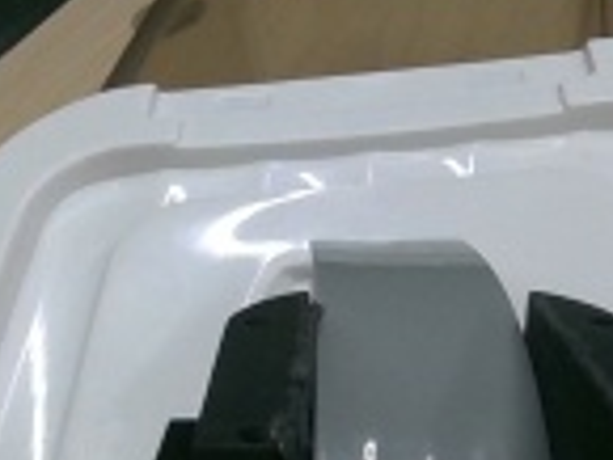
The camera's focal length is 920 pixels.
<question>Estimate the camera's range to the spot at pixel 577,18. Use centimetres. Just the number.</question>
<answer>36.4</answer>
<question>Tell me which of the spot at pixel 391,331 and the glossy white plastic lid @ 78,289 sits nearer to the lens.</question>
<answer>spot at pixel 391,331</answer>
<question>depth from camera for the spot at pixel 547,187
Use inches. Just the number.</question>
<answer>8.3</answer>
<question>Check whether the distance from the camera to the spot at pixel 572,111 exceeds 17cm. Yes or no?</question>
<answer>yes</answer>
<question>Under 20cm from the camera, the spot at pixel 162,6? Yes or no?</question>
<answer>no</answer>
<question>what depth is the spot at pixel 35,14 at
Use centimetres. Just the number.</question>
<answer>208.5</answer>
